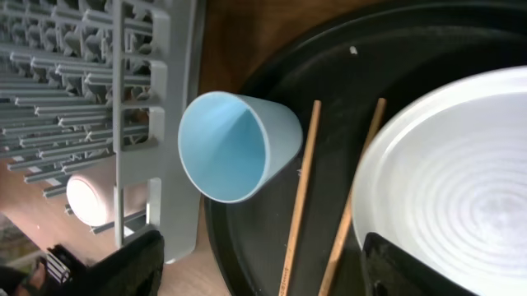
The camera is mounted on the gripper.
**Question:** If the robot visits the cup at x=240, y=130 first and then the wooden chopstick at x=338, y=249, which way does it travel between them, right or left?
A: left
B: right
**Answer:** B

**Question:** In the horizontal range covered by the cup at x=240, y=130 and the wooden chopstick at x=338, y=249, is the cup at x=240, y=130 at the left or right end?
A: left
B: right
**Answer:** A

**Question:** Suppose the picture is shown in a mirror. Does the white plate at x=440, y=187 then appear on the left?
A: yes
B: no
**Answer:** A

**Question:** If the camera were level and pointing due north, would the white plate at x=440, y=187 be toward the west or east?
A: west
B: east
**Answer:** B

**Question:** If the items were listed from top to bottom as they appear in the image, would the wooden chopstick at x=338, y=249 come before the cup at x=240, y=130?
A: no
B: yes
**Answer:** A

